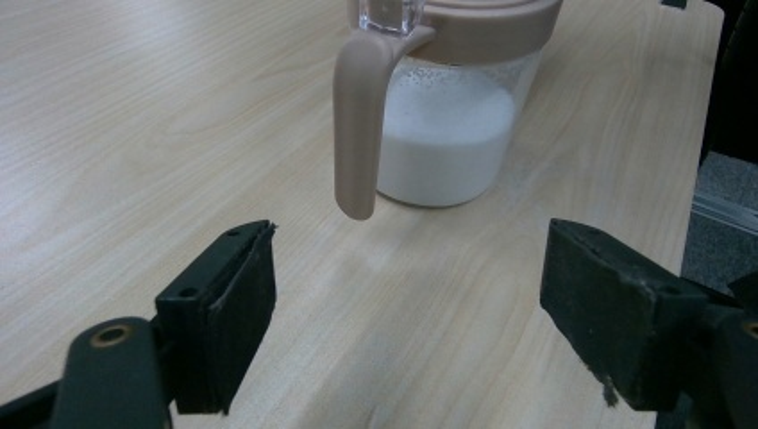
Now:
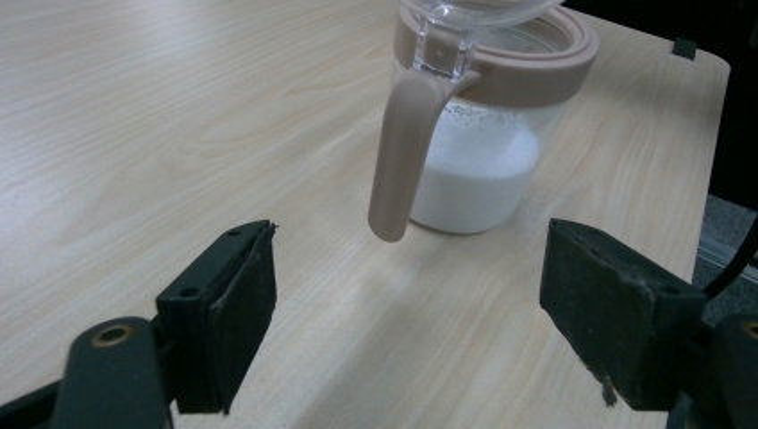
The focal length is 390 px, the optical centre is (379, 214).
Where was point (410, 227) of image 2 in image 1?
[385, 204]
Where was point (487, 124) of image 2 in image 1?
[450, 85]
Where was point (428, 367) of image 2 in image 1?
[407, 347]
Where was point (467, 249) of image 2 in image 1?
[447, 222]
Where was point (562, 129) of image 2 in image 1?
[546, 92]
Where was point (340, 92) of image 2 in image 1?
[312, 72]
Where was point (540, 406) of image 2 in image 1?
[527, 379]
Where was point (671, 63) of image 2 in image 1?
[660, 14]
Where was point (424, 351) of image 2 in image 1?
[403, 330]
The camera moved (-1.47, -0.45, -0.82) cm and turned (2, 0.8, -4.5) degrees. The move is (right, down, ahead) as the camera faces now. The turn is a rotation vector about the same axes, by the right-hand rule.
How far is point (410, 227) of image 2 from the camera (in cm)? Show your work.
Same point in image 1: (385, 204)
Lens distortion: small
Corrected for the turn = (385, 204) rotated by (-2, -0.8, 4.5) degrees = (380, 218)
Disparity in x = 380 - 410 = -30 px
Pixels from centre = 380 - 379 = 1 px
Depth = (focal length * move right - pixels from centre * move ahead) / disparity = (390 * (-1.47) - 1 * (-0.82)) / (-30) = (-573.3 - (-0.82)) / (-30) = -572.48 / (-30) = 19.1 cm
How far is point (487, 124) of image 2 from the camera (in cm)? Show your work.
Same point in image 1: (450, 85)
Lens distortion: small
Corrected for the turn = (450, 85) rotated by (-2, -0.8, 4.5) degrees = (453, 106)
Disparity in x = 453 - 487 = -34 px
Pixels from centre = 453 - 379 = 74 px
Depth = (focal length * move right - pixels from centre * move ahead) / disparity = (390 * (-1.47) - 74 * (-0.82)) / (-34) = (-573.3 - (-60.68)) / (-34) = -512.62 / (-34) = 15.1 cm
